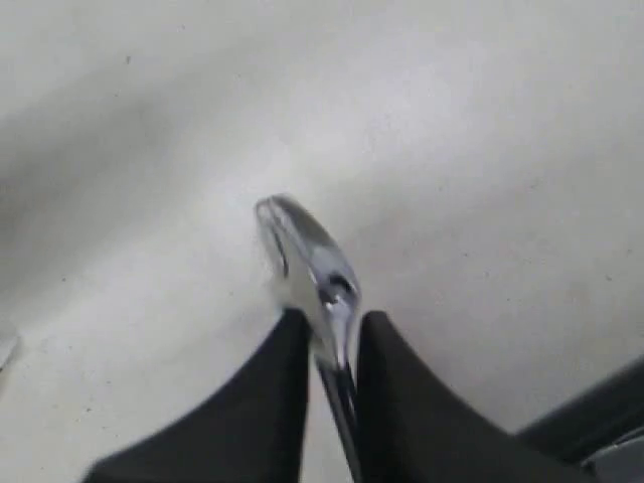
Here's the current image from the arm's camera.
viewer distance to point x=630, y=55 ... 186 mm
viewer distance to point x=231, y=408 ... 73 mm
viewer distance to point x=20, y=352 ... 218 mm
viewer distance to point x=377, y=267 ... 202 mm
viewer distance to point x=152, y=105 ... 202 mm
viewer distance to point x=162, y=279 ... 210 mm
